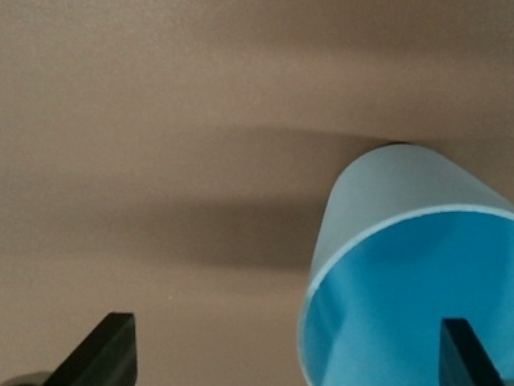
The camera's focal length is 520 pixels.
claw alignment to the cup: Right by 2.0 inches, up by 0.6 inches
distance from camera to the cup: 8.6 inches
